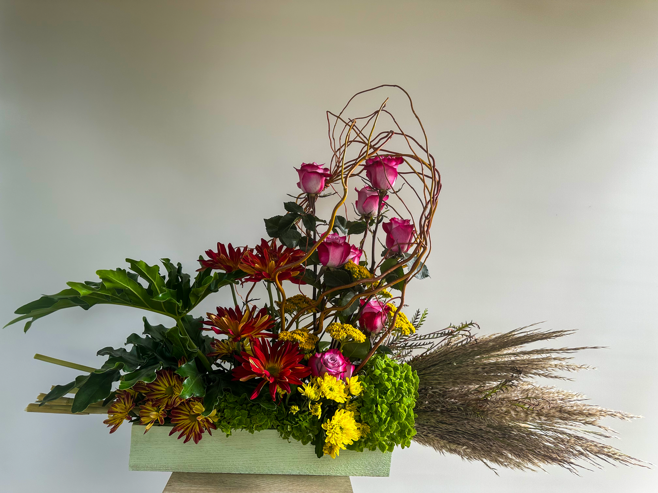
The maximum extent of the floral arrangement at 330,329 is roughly nine hundred sixty-five millimetres.
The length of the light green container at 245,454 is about four hundred millimetres.
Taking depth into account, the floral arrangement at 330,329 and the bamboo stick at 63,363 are four hundred six millimetres apart.
